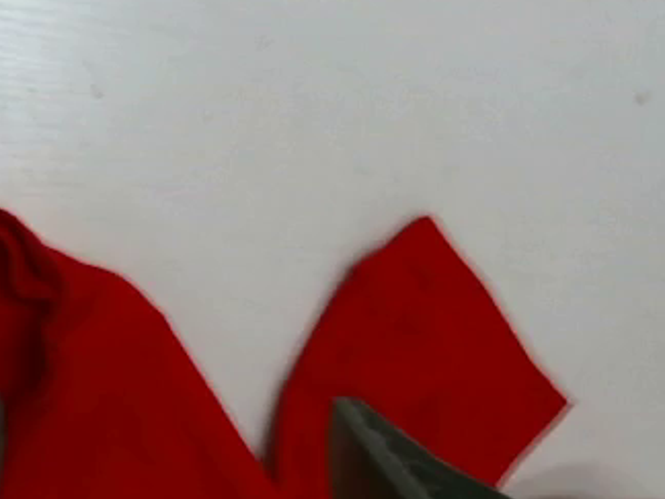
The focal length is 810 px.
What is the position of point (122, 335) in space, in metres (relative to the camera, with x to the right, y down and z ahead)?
(-0.069, 0.028, 0.258)

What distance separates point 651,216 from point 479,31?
0.546 feet

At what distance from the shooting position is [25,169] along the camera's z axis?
0.248 m

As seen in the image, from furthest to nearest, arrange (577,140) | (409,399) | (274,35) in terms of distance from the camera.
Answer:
(577,140)
(409,399)
(274,35)

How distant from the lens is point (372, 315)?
0.344 metres

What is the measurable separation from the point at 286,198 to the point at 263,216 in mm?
12

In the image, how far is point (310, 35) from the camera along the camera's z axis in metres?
0.315

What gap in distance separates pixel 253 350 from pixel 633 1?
27.0cm

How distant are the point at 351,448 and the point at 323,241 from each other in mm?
207

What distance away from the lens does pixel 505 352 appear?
1.311 ft

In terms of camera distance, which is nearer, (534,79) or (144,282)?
(144,282)

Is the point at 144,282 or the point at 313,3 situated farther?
the point at 313,3

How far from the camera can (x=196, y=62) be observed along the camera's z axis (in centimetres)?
28.4

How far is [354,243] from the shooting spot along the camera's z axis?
0.339 meters

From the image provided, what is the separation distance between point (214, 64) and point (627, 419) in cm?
32.6

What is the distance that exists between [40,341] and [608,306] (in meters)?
0.318

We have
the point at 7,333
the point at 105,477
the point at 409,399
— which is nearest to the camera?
the point at 7,333

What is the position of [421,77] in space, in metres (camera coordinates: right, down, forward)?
(0.035, -0.071, 0.353)

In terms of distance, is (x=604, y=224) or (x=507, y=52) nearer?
(x=507, y=52)

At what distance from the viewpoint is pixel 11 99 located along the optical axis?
0.797ft

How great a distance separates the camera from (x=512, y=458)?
1.355 ft

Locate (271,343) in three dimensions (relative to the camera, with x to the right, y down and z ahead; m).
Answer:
(-0.024, 0.037, 0.317)

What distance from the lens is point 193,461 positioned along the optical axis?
0.934ft
